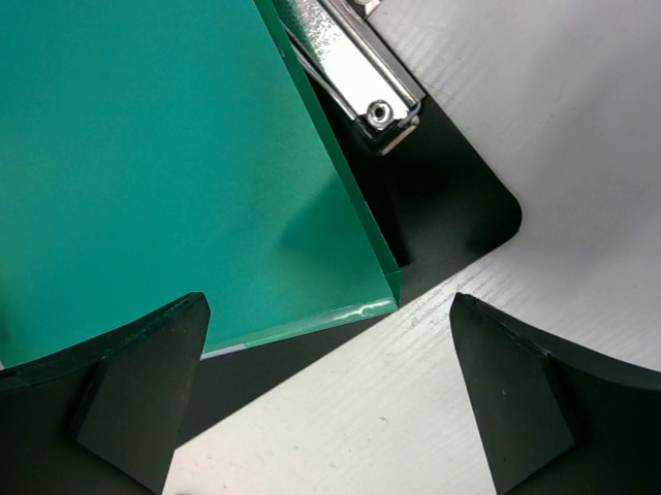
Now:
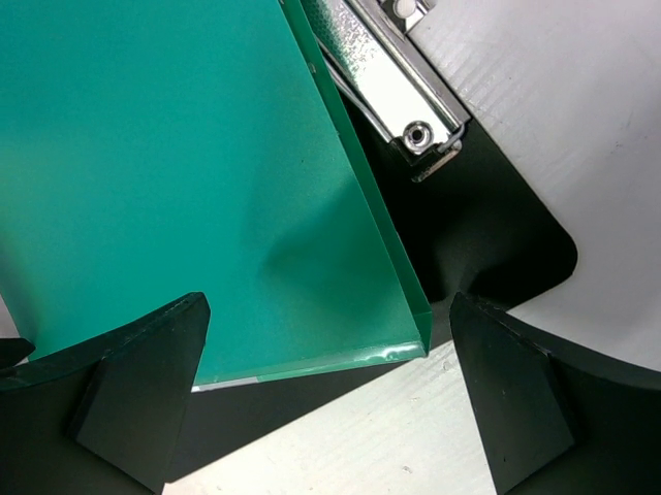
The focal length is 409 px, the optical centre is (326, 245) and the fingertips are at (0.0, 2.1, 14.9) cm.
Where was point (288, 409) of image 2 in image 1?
[273, 374]
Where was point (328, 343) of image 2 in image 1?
[310, 306]
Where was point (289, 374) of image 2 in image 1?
[274, 338]
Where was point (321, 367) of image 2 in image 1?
[303, 328]
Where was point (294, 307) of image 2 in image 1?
[274, 277]
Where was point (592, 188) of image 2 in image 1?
[532, 154]
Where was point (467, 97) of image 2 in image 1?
[422, 77]
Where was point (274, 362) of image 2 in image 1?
[259, 328]
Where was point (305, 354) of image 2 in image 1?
[288, 318]
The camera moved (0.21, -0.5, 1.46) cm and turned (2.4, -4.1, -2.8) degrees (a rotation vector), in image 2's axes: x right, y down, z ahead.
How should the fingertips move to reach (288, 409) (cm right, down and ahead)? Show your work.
In image 1: (273, 374)
Lens distortion: small
Corrected for the turn = (273, 374) rotated by (-2.4, 4.1, 2.8) degrees = (295, 390)
Shift in y = 390 - 409 = -19 px
Pixels from centre = 390 - 245 = 145 px
Depth = (focal length * move down - pixels from centre * move ahead) / shift = (409 * (-0.5) - 145 * 1.46) / (-19) = (-204.5 - 211.7) / (-19) = -416.2 / (-19) = 21.9 cm
Right of the camera = (x - centre x) * depth / focal length = (288 - 326) * 21.9 / 409 = -2.0 cm
Down from the camera = (y - centre y) * depth / focal length = (409 - 245) * 21.9 / 409 = 8.8 cm
Offset = (right, down, depth) - fingertips = (-2.0, 8.8, 21.9) - (0.0, 2.1, 14.9) = (-2.0, 6.7, 7.0) cm
Between the fingers? no
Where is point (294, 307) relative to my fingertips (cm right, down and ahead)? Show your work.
In image 1: (274, 277)
Lens distortion: small
Corrected for the turn = (274, 277) rotated by (-2.4, 4.1, 2.8) degrees = (301, 292)
Shift in y = 292 - 307 = -15 px
Pixels from centre = 292 - 245 = 47 px
Depth = (focal length * move down - pixels from centre * move ahead) / shift = (409 * (-0.5) - 47 * 1.46) / (-15) = (-204.5 - 68.62) / (-15) = -273.12 / (-15) = 18.2 cm
Right of the camera = (x - centre x) * depth / focal length = (294 - 326) * 18.2 / 409 = -1.4 cm
Down from the camera = (y - centre y) * depth / focal length = (307 - 245) * 18.2 / 409 = 2.8 cm
Offset = (right, down, depth) - fingertips = (-1.4, 2.8, 18.2) - (0.0, 2.1, 14.9) = (-1.4, 0.7, 3.3) cm
Between the fingers? no
